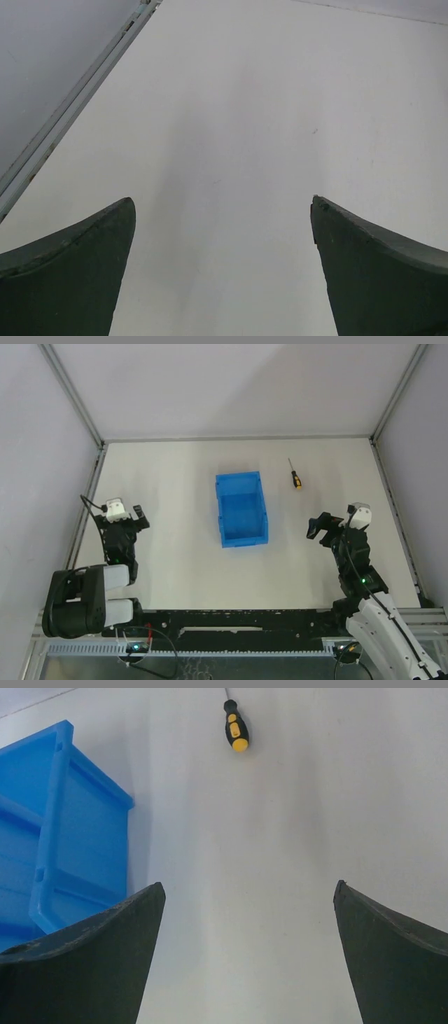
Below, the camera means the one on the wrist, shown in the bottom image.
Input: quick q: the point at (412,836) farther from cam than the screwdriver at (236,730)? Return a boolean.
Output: False
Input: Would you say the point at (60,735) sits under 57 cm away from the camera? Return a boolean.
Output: True
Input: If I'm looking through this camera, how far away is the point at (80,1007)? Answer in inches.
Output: Estimated at 3 in.
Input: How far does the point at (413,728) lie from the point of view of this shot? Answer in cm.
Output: Somewhere near 27 cm.
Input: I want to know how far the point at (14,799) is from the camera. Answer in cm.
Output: Close to 38 cm.
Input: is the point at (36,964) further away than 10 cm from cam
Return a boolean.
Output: False
